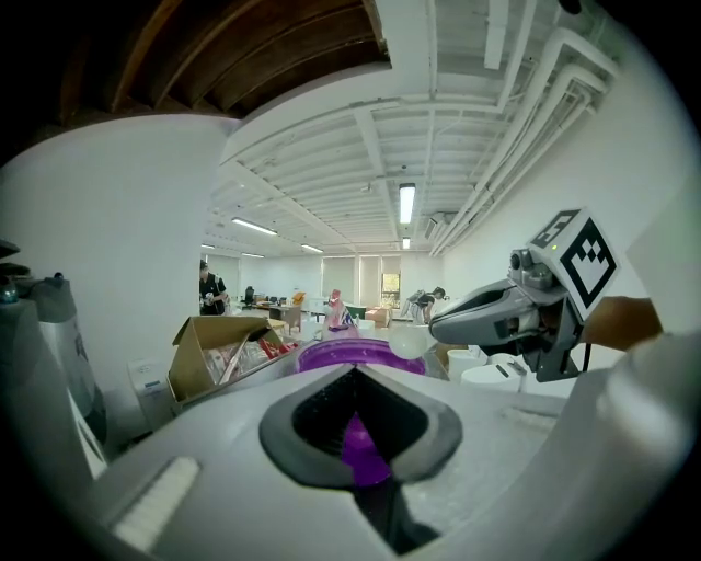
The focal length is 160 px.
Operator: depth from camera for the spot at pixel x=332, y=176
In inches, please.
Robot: 81.0 in.
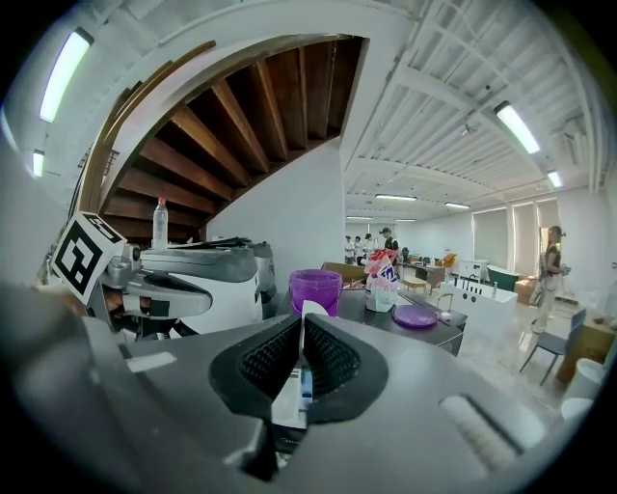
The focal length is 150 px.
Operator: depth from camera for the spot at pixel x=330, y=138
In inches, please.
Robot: 61.8 in.
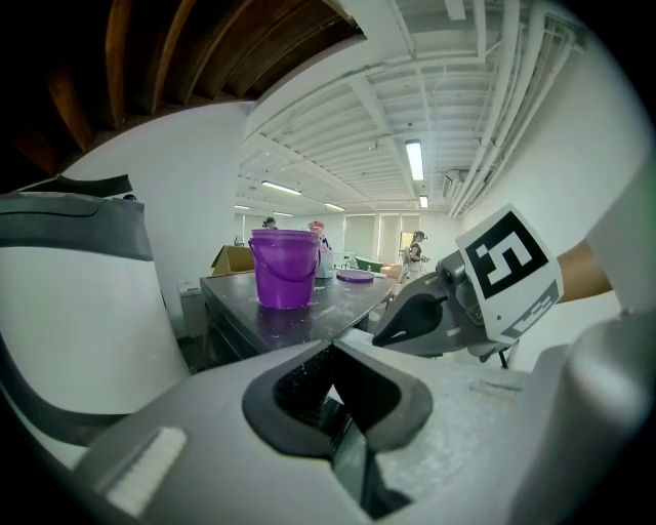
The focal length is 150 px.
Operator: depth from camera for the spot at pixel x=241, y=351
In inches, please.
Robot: 10.2 in.
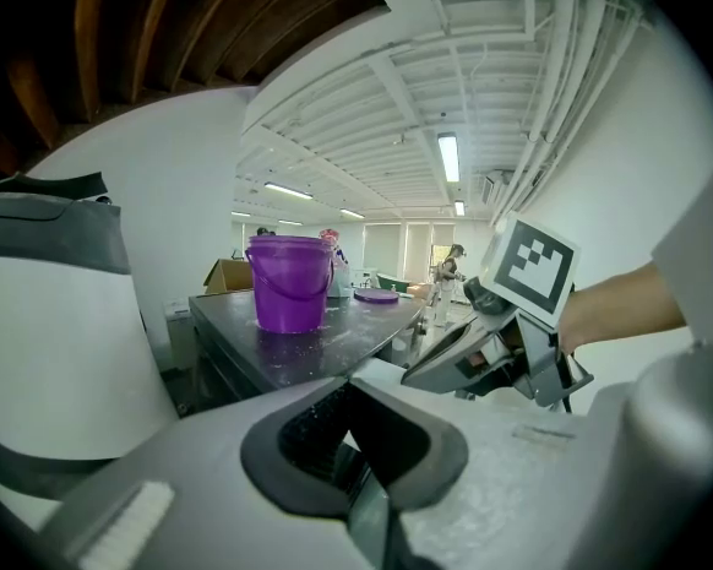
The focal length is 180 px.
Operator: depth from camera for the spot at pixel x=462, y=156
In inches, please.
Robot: 80.1 in.
